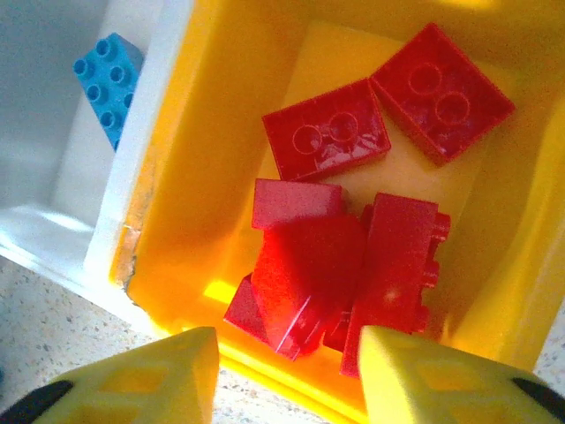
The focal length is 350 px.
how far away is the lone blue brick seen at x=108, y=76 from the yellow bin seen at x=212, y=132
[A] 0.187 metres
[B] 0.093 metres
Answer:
B
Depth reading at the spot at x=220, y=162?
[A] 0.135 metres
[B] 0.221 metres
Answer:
A
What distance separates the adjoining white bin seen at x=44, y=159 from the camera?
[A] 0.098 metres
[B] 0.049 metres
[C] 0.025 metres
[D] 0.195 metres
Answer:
D
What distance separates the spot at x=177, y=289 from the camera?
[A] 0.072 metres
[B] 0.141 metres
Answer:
B
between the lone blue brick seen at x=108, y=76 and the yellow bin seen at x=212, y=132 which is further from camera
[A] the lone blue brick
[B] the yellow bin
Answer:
A
